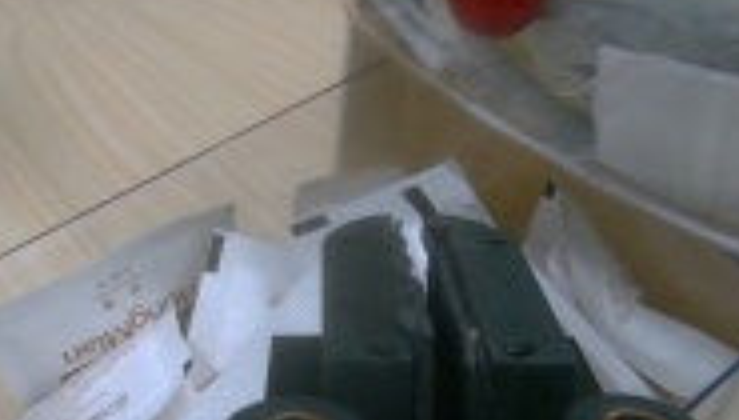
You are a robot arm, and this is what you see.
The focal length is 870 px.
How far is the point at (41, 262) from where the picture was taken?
~19.4 centimeters

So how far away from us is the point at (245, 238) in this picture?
~21.5 centimeters

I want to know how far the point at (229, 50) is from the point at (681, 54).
~29.0 centimeters

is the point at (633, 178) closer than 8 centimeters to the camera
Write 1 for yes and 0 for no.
0

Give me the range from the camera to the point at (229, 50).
~40.4 centimeters

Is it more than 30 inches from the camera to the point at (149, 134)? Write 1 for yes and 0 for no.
0

